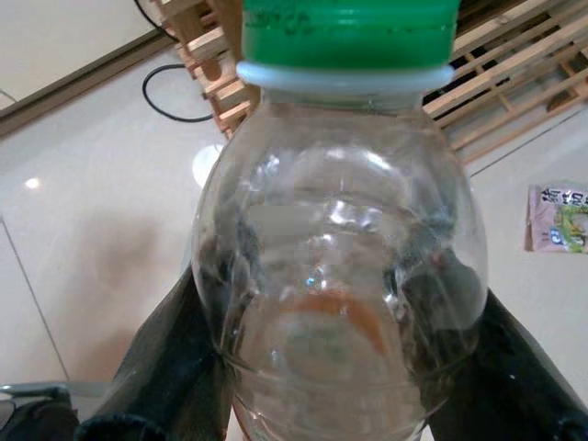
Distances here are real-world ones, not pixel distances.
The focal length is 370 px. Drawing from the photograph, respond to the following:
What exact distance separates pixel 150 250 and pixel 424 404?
693 mm

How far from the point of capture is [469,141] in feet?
2.248

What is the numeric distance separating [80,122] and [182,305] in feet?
2.767

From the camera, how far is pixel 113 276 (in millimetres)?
689

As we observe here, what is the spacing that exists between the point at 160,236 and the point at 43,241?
23.6cm

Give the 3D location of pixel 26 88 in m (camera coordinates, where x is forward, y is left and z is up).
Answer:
(0.688, 0.506, 0.240)

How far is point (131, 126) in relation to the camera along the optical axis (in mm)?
754

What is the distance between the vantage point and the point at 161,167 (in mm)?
730

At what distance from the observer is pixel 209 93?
1.409 ft

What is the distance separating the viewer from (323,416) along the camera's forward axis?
0.226ft

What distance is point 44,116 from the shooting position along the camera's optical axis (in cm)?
77.4

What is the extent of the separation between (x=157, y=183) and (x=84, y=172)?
0.159 m

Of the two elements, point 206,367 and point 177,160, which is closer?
point 206,367

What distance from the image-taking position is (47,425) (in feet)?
1.109

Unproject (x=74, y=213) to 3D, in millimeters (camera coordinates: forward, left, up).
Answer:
(723, 436, 7)

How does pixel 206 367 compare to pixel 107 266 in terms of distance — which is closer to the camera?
pixel 206 367

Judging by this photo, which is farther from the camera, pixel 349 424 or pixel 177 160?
pixel 177 160

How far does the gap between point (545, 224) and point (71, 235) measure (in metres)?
0.875

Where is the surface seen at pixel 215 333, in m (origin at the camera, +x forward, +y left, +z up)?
(0.067, 0.015, -0.021)

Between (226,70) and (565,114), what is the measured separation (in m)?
0.650

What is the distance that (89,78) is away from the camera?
2.527 ft
